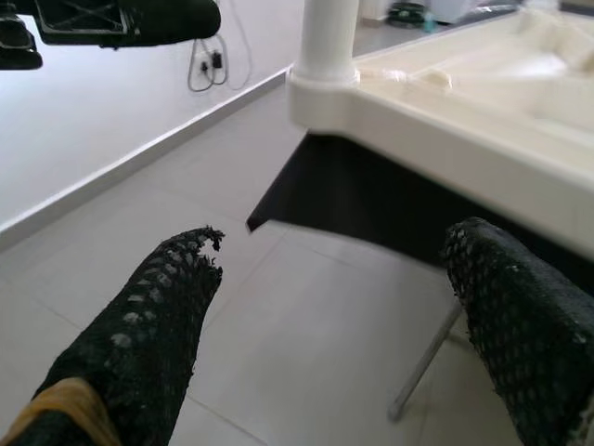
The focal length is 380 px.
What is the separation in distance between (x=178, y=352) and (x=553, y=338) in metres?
0.066

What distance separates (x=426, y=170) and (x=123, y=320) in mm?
219

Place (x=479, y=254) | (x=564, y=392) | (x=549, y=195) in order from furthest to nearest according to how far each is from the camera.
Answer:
(x=549, y=195)
(x=479, y=254)
(x=564, y=392)

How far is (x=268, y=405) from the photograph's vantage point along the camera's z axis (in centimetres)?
81.7

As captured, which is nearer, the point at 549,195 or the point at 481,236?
the point at 481,236

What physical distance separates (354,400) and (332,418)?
0.201 feet

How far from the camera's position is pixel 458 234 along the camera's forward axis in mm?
95

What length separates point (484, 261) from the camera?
0.267 ft

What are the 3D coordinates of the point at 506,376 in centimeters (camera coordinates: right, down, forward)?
(4.0, 3.0, 7.2)

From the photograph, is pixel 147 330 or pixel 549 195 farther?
pixel 549 195

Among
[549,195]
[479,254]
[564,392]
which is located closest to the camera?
[564,392]

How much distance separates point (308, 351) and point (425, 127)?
765 mm

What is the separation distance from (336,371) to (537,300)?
87.0 cm

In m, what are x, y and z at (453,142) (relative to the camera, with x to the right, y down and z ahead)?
(0.093, -0.046, 0.225)

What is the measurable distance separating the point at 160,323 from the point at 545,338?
0.067 m

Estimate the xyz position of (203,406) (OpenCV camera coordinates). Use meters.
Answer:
(-0.206, 0.405, 0.812)

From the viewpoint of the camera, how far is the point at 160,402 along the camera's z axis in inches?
2.53

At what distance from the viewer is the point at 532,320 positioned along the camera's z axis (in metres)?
0.067

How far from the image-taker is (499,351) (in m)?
0.074

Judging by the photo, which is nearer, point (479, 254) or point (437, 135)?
point (479, 254)

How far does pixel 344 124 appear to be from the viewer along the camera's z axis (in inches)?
10.46

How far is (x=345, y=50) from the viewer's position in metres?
0.249

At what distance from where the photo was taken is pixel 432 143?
234 millimetres
